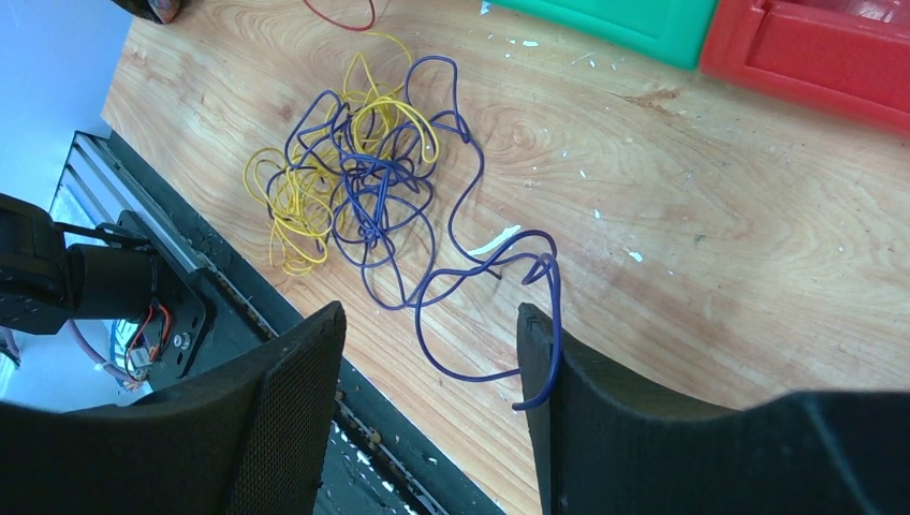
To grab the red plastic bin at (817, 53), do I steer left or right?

right

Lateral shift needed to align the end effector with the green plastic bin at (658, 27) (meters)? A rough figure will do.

right: 0.08 meters

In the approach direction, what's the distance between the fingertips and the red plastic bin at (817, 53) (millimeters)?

~59 millimeters

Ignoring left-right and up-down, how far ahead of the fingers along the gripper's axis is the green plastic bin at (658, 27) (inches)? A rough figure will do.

~4 inches

